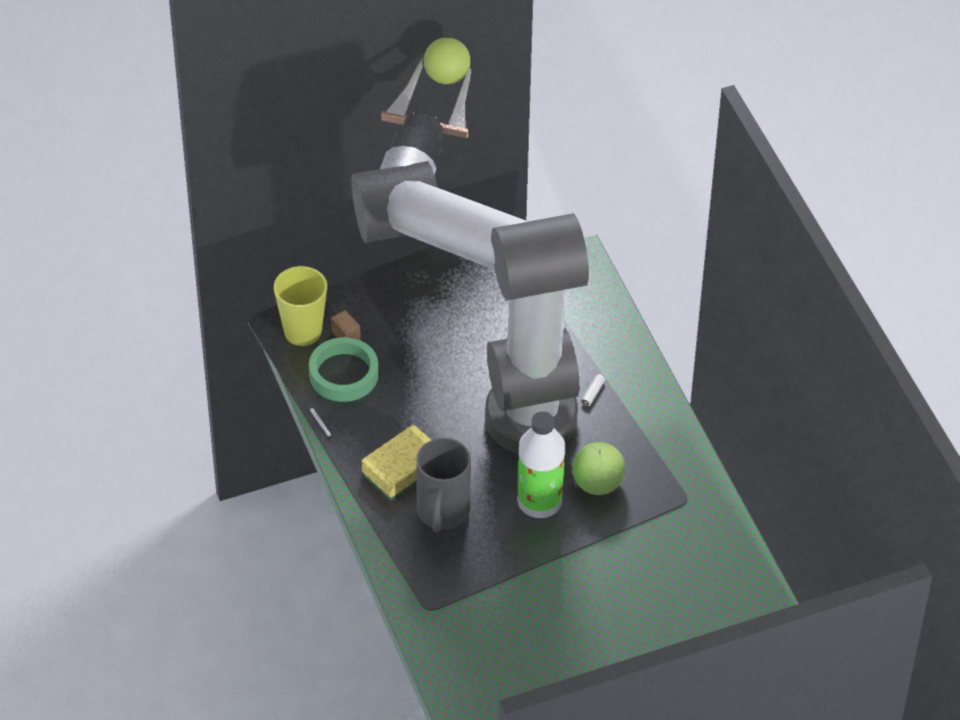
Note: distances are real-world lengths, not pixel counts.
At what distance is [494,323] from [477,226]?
361mm

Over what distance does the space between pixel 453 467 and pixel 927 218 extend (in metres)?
1.682

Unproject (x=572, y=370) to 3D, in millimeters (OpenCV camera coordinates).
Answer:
(125, 14, 4188)

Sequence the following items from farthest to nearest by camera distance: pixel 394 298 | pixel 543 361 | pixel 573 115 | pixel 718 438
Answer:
pixel 573 115 → pixel 718 438 → pixel 394 298 → pixel 543 361

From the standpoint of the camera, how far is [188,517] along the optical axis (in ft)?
16.925

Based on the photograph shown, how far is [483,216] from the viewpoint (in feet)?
13.434

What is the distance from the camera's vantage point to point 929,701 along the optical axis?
430.3 cm

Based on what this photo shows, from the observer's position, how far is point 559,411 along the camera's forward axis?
14.041 ft

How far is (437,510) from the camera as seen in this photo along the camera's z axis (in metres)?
4.110

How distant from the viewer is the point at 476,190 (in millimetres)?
4825

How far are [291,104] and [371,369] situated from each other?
446 millimetres

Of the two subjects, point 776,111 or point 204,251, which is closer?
point 204,251

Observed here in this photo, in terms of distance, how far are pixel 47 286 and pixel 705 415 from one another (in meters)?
1.274

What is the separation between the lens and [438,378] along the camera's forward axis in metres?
4.360

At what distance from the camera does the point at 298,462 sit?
5180 mm

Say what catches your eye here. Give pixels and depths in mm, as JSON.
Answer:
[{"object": "battery", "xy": [592, 390], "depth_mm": 4330}]

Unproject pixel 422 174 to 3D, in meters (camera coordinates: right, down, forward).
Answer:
(-0.079, -0.256, 4.278)

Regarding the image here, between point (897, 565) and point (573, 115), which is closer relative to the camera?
point (897, 565)
